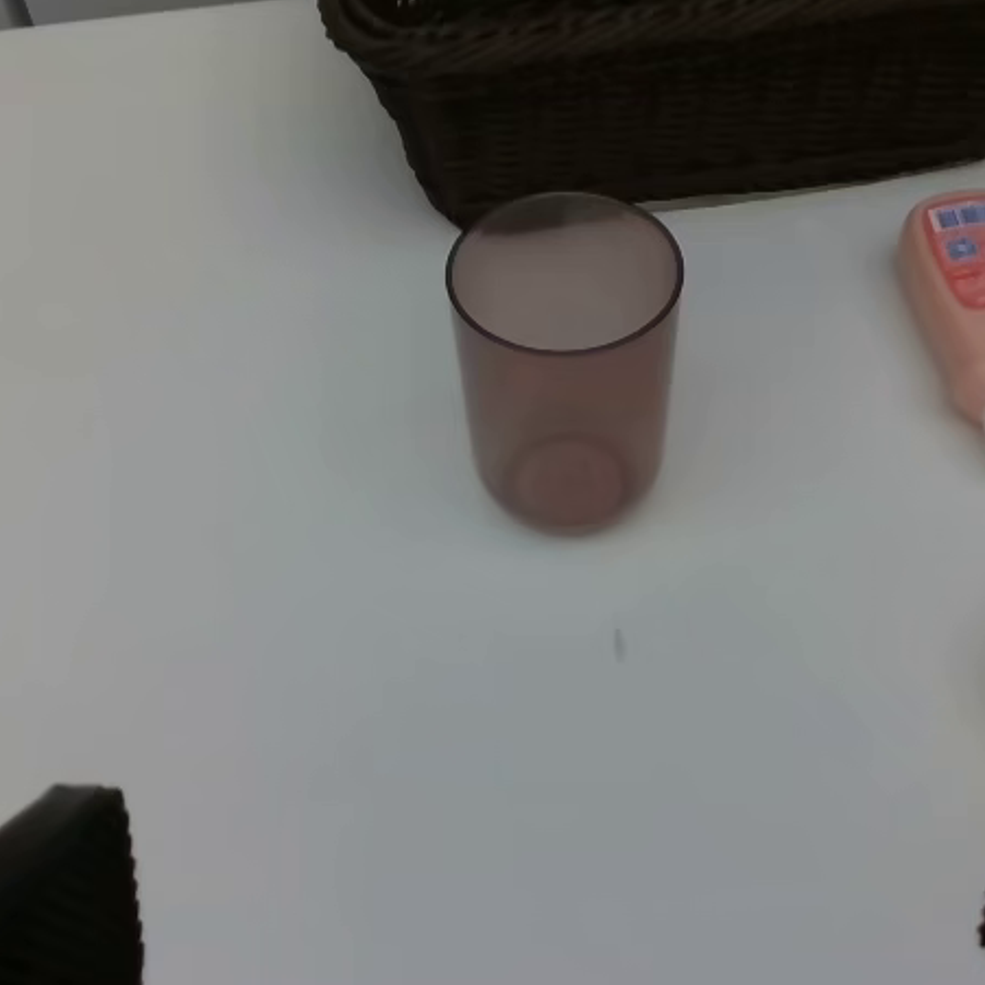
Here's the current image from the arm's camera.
Is the robot hand farther left than the mauve cup at (564, 282)? (Y/N) Y
To widen the gap from the dark basket at (636, 84), which vertical direction should the gripper move in the picture? down
what side of the dark basket at (636, 84) is the gripper on, horizontally speaking, in this image? left
